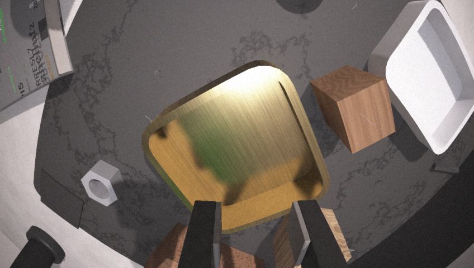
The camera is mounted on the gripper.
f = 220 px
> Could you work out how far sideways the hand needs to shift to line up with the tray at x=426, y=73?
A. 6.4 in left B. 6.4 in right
B
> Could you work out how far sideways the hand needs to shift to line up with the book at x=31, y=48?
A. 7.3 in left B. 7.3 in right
A
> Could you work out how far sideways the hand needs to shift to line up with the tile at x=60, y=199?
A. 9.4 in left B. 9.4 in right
A
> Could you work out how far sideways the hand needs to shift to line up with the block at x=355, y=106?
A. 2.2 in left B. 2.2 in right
B
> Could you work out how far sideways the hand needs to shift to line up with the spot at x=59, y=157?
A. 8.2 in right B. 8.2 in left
B
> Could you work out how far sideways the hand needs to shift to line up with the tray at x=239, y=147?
0.2 in left
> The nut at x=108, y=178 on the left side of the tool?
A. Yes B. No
A
